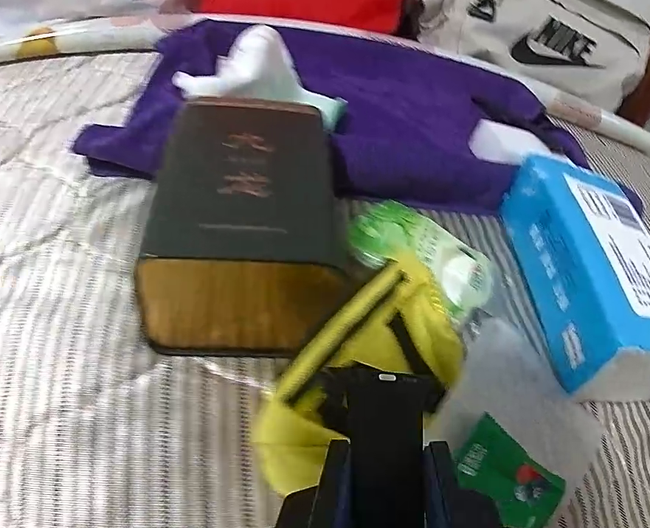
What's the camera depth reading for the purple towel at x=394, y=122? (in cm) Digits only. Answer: 36
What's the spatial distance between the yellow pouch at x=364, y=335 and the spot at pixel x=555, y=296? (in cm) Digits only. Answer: 13
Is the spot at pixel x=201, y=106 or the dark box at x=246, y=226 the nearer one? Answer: dark box at x=246, y=226
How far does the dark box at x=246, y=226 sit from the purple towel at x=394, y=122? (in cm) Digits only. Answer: 24
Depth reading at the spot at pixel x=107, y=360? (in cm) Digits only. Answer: 18
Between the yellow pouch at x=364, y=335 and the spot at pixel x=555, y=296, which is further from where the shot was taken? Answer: spot at pixel x=555, y=296
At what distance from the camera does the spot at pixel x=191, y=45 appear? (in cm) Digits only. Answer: 30
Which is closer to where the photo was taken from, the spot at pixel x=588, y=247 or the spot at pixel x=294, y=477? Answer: spot at pixel x=294, y=477
